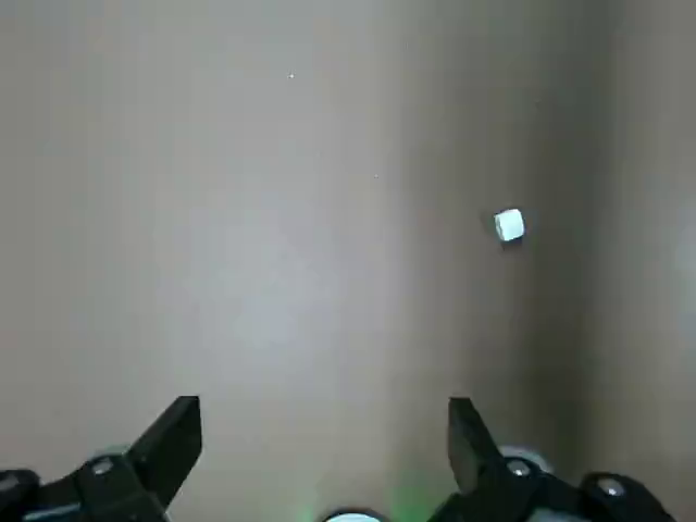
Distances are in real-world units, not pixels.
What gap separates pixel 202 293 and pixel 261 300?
0.290 feet

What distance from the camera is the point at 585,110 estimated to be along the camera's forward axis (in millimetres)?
570

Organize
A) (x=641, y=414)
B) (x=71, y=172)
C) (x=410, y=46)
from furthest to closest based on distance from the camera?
(x=641, y=414)
(x=71, y=172)
(x=410, y=46)

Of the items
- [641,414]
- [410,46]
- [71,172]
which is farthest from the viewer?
[641,414]

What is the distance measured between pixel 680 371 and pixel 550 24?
1.781ft

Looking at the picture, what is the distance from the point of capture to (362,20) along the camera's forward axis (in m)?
0.55

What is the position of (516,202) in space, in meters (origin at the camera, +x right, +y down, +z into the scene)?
(0.235, -0.091, 0.596)

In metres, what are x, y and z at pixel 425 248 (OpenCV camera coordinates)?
(0.110, -0.027, 0.611)

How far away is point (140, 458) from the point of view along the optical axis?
10.8cm

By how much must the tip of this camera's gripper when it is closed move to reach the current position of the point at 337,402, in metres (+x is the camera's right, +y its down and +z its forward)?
(-0.011, 0.163, 0.506)

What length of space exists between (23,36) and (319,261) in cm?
49.6

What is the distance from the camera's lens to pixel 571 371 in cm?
64.4

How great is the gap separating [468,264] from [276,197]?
29.2 centimetres

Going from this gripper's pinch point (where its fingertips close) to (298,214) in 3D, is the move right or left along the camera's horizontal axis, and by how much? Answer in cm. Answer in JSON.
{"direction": "left", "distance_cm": 6.5}

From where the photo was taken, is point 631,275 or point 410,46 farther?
point 631,275

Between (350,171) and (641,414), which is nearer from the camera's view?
(350,171)

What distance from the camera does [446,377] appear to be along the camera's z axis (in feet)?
2.13

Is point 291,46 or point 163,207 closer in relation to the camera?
point 291,46

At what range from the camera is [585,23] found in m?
0.55

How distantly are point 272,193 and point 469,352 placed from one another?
1.237ft

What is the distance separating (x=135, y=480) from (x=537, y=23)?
657mm

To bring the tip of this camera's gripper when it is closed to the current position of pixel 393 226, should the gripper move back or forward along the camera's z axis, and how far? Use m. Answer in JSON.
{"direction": "forward", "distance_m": 0.449}

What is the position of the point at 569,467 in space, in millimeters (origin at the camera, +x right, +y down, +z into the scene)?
(355, 324, 676)

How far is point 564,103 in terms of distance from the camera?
0.57 m

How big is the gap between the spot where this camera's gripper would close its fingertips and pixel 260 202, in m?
0.48

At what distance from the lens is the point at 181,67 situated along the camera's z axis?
0.57 m

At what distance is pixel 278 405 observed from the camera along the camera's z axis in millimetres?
663
